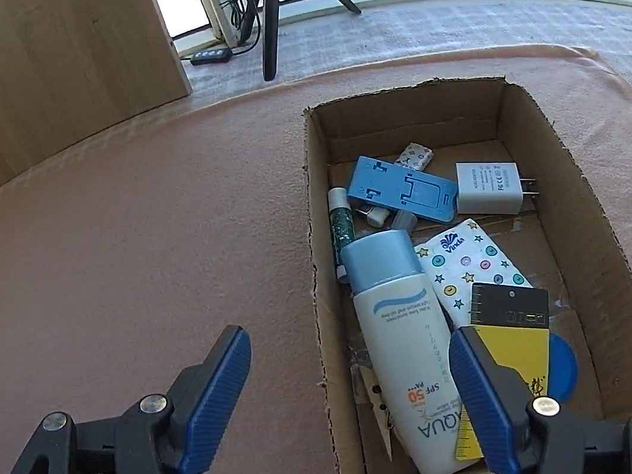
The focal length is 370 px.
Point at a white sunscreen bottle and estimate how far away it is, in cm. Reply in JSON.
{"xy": [405, 359], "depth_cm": 18.0}
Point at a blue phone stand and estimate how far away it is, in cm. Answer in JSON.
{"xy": [399, 188], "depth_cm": 26.1}
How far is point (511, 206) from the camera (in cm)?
24.0
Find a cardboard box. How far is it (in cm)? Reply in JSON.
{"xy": [594, 208], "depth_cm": 18.5}
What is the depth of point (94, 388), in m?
0.23
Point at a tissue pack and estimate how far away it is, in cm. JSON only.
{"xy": [470, 265], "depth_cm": 21.0}
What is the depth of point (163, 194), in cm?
33.0
